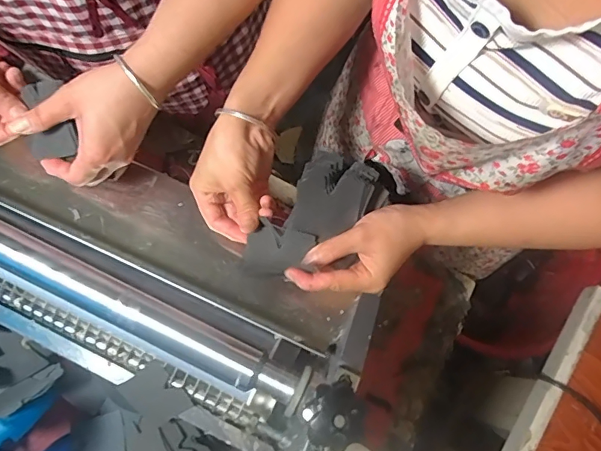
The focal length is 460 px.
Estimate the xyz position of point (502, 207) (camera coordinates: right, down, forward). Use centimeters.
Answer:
(17.9, -1.6, 40.7)

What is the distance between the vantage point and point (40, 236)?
18.02 inches

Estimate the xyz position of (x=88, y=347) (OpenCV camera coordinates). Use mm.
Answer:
(-223, 128, 496)

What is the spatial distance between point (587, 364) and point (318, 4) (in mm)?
601

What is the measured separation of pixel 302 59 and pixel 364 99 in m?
0.143

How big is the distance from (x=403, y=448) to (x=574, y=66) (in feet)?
1.722

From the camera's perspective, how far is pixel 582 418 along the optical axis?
0.630 meters

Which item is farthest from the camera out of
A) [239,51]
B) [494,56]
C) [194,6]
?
[239,51]

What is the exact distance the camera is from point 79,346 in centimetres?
49.8

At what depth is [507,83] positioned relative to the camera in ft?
0.976

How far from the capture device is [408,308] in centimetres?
65.5

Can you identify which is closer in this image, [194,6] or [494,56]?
[494,56]

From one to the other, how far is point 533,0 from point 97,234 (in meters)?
0.437

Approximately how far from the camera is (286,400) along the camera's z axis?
1.385 feet

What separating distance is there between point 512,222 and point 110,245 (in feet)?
1.286

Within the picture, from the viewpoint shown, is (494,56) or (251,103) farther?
(251,103)

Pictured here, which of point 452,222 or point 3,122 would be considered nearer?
point 452,222

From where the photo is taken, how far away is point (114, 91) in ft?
1.333

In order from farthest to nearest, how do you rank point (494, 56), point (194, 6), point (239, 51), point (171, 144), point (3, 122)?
1. point (171, 144)
2. point (239, 51)
3. point (3, 122)
4. point (194, 6)
5. point (494, 56)

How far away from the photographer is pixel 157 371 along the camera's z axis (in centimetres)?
48.5

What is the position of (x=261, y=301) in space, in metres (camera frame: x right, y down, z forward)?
(-0.039, 0.078, 0.478)

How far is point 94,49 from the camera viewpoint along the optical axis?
0.517m

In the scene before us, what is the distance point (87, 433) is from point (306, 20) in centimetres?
53.8
